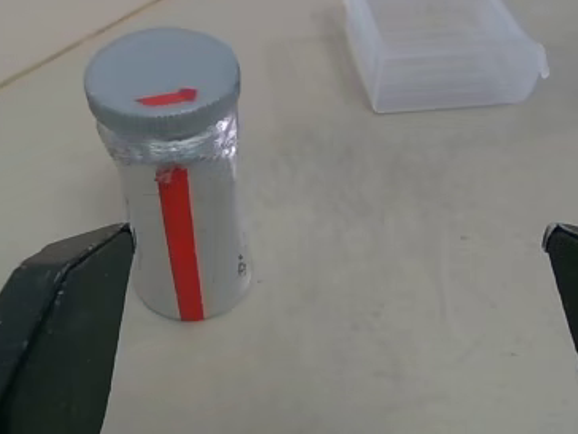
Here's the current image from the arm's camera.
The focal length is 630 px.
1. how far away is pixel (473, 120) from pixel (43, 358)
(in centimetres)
31.2
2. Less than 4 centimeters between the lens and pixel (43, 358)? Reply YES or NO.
NO
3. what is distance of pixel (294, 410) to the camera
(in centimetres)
23.2
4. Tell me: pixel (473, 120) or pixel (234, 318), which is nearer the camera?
pixel (234, 318)
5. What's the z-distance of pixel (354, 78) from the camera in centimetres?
36.3
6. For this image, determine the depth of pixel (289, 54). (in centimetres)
37.7
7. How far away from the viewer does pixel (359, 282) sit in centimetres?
27.1
